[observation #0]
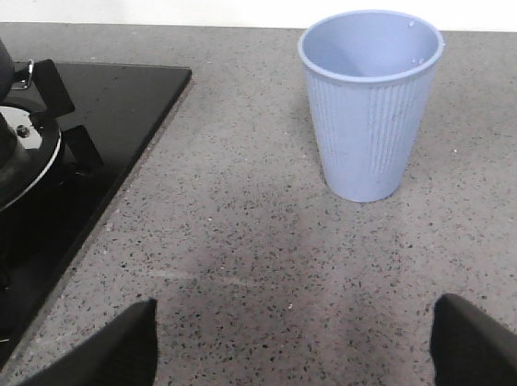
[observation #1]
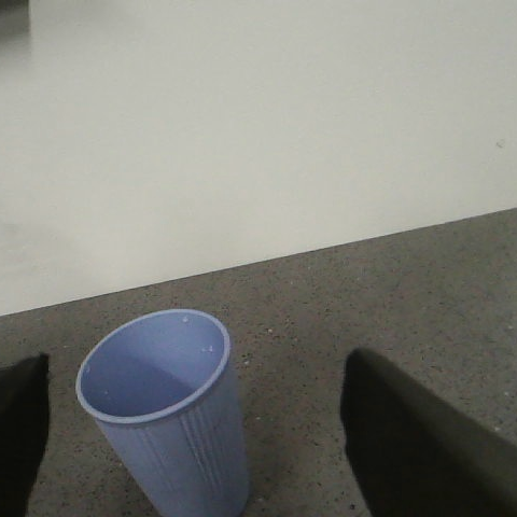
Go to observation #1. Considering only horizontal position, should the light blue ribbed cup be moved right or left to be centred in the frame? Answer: Right.
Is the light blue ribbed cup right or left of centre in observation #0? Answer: Right.
